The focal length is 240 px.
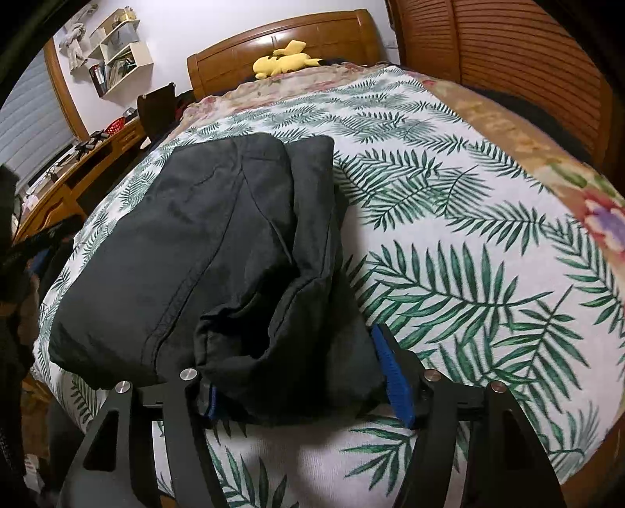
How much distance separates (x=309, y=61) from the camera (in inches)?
47.17

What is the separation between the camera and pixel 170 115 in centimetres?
112.2

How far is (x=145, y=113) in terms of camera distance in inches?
36.08

